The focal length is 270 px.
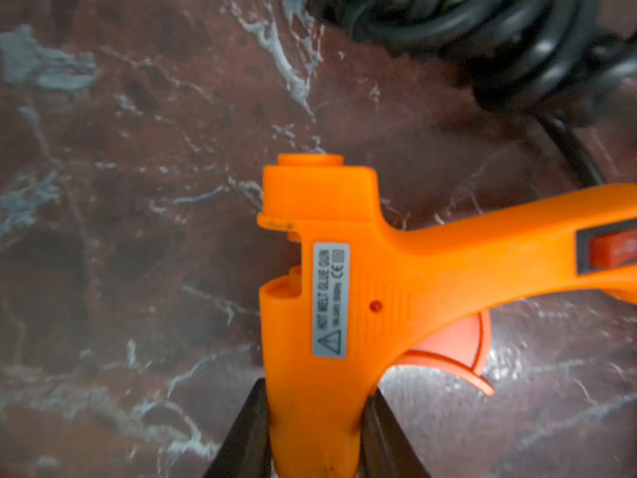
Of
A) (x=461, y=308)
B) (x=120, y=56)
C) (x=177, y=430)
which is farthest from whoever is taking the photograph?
(x=177, y=430)

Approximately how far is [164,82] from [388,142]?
0.08 metres

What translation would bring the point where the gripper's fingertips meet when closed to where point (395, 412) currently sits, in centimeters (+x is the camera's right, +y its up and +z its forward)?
(3.4, -1.9, 1.9)

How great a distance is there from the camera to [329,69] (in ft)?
0.29

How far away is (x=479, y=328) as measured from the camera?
106 millimetres

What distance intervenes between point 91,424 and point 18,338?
43mm

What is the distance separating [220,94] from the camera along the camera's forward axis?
0.09 m

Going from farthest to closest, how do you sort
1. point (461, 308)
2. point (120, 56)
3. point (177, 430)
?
1. point (177, 430)
2. point (120, 56)
3. point (461, 308)

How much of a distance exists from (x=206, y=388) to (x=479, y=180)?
0.427ft

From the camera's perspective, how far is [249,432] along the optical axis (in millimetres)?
64

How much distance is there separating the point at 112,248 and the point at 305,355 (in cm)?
8.2

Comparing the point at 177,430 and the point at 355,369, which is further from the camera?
the point at 177,430

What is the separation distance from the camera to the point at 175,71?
0.285 ft

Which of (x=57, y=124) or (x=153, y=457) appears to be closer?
(x=57, y=124)

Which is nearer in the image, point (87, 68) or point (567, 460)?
point (87, 68)

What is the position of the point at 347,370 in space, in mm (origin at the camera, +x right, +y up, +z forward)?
(8, -32, 70)

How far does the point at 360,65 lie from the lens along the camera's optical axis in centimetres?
8.8

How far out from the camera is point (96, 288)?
100 mm

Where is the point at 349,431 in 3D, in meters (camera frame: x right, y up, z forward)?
(0.008, -0.047, 0.071)

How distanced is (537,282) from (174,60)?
0.12 meters

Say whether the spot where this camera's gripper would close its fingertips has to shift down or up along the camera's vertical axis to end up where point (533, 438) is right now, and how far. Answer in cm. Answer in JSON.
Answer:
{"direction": "down", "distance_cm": 3.2}

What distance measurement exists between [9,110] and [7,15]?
27mm

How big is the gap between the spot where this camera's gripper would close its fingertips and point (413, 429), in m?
0.05

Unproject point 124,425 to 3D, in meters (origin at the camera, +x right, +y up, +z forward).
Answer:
(-0.082, -0.074, 0.112)

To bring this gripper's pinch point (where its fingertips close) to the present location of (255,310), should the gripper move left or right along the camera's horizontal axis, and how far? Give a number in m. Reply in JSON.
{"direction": "left", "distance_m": 0.023}

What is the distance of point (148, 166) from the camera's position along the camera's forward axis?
3.64 inches

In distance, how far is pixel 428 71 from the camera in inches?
3.52
